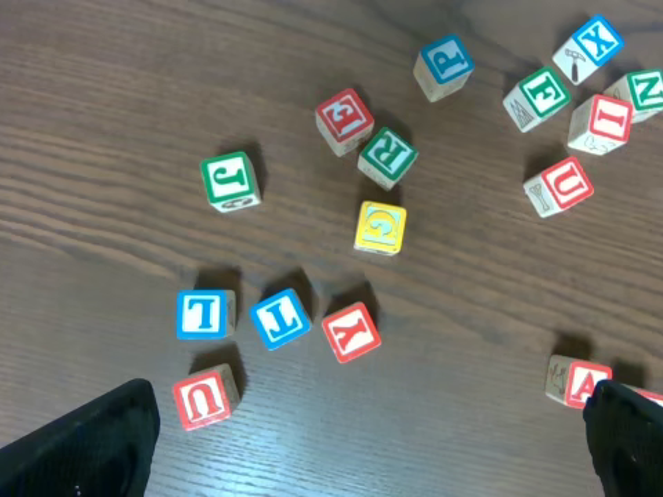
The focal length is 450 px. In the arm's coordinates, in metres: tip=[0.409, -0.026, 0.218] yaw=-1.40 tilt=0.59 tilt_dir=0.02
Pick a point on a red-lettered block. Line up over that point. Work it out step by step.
Red-lettered block: pixel (351, 330)
Spot straight below the gripper: (335, 339)
Gap right in the image ≈ 0.010 m
Gap up in the image ≈ 0.005 m
Image right, in the arm's axes = (cos(yaw), sin(yaw)) = (cos(-1.40), sin(-1.40)) = (0.170, -0.985)
Image up, in the arm's axes = (-sin(yaw), cos(yaw)) = (0.985, 0.170)
Move = gap right × image right + gap up × image up = 0.010 × (0.170, -0.985) + 0.005 × (0.985, 0.170) = (0.007, -0.009) m
Target = tip + move = (0.409, -0.026) + (0.007, -0.009) = (0.416, -0.035) m
Length of the move = √(0.007² + (-0.009)²) = 0.011 m
Lined up before moving (within 0.02 m)? 0.011 < 0.02, so yes
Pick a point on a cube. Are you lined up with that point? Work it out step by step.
Cube: pixel (596, 43)
Spot straight below the gripper: (335, 339)
Gap right in the image ≈ 0.181 m
Gap up in the image ≈ 0.210 m
Image right, in the arm's axes = (cos(yaw), sin(yaw)) = (cos(-1.40), sin(-1.40)) = (0.170, -0.985)
Image up, in the arm's axes = (-sin(yaw), cos(yaw)) = (0.985, 0.170)
Move = gap right × image right + gap up × image up = 0.181 × (0.170, -0.985) + 0.210 × (0.985, 0.170) = (0.238, -0.143) m
Target = tip + move = (0.409, -0.026) + (0.238, -0.143) = (0.647, -0.169) m
Length of the move = √(0.238² + (-0.143)²) = 0.278 m
Lined up (within 0.02 m)? 0.278 ≥ 0.02, so no
